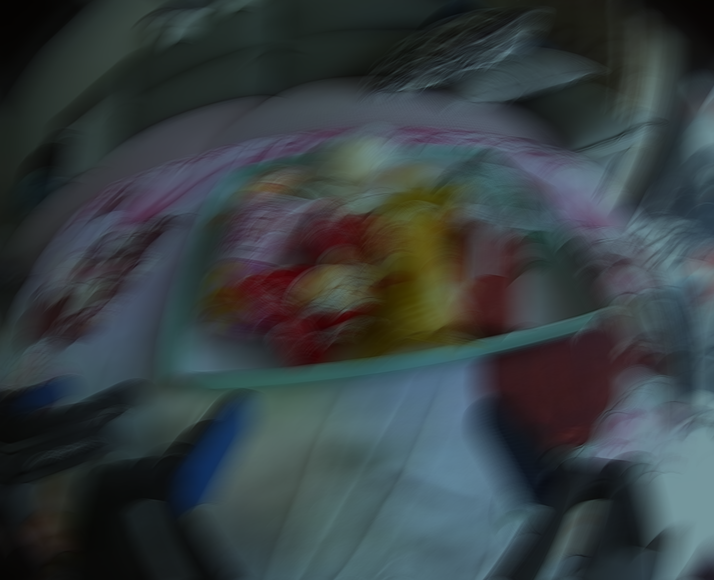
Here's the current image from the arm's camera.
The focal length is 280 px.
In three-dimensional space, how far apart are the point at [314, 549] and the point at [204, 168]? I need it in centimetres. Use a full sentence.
The segment joining the point at [314, 549] and the point at [204, 168] has a length of 46.4 centimeters.
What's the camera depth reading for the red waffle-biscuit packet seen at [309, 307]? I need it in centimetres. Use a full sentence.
The camera sees the red waffle-biscuit packet seen at [309, 307] at a depth of 13.5 centimeters.
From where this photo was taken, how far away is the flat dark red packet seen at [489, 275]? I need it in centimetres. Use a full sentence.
Measured from the camera, the flat dark red packet seen at [489, 275] is 15.0 centimeters away.
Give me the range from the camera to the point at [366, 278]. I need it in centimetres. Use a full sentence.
From the viewpoint of this photo, the point at [366, 278] is 14.6 centimeters away.
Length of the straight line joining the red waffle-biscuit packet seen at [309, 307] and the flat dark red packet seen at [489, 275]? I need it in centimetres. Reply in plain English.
Straight-line distance, the red waffle-biscuit packet seen at [309, 307] to the flat dark red packet seen at [489, 275]: 10.5 centimeters.
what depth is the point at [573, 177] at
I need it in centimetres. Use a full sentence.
From the look of it, the point at [573, 177] is 30.1 centimeters from the camera.
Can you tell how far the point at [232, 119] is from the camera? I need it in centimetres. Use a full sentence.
Measured from the camera, the point at [232, 119] is 57.2 centimeters away.
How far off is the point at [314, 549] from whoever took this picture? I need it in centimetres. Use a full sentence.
In this image, the depth of the point at [314, 549] is roughly 10.1 centimeters.
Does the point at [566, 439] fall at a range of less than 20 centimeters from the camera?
Yes
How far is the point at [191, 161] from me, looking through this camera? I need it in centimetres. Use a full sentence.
From the viewpoint of this photo, the point at [191, 161] is 35.2 centimeters away.
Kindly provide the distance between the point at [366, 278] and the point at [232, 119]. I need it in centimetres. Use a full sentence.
The point at [366, 278] and the point at [232, 119] are 77.9 centimeters apart.
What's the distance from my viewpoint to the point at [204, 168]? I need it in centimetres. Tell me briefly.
The camera depth at the point at [204, 168] is 32.5 centimeters.
